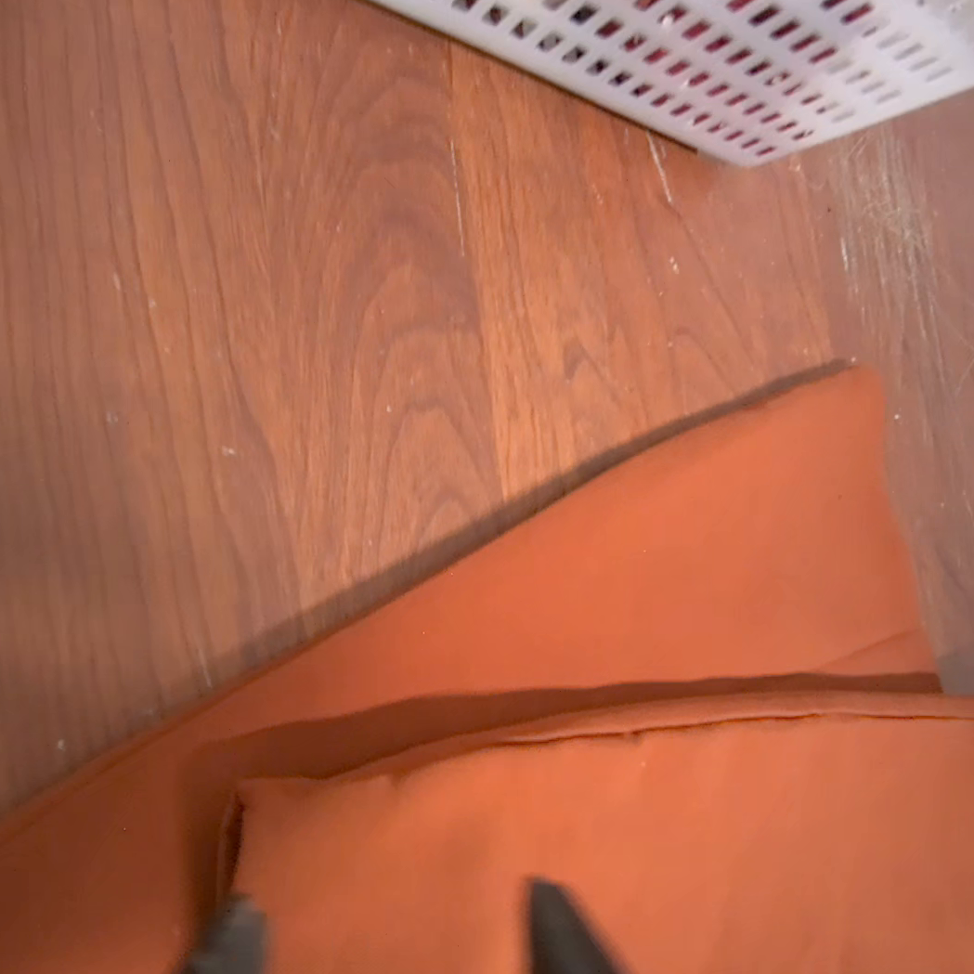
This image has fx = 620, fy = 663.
If the gripper moves 2.6 inches in the direction it points, is it still short of the plain rust-orange cloth skirt at (715,574), or not?

Yes

lateral delta fingertips to the plain rust-orange cloth skirt at (715,574)
Answer in a sentence.

It comes to 4.5 inches right.

In 3D, how far are the fingertips from the basket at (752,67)? Answer in a sentence.

Distance is 9.7 inches.

